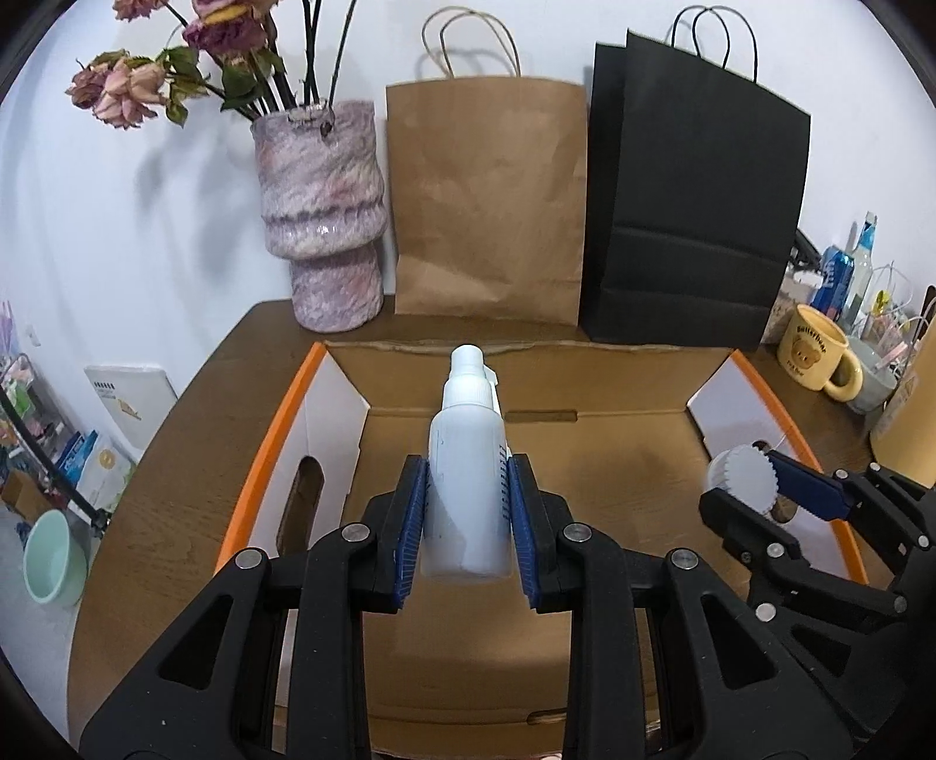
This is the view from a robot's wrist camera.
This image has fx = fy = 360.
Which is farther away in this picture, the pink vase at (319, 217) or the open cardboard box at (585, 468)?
The pink vase.
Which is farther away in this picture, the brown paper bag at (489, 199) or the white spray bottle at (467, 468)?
The brown paper bag.
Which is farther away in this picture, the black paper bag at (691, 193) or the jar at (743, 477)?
The black paper bag.
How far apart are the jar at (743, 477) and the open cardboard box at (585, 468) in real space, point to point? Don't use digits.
Thirteen centimetres.
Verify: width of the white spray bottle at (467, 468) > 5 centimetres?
No.
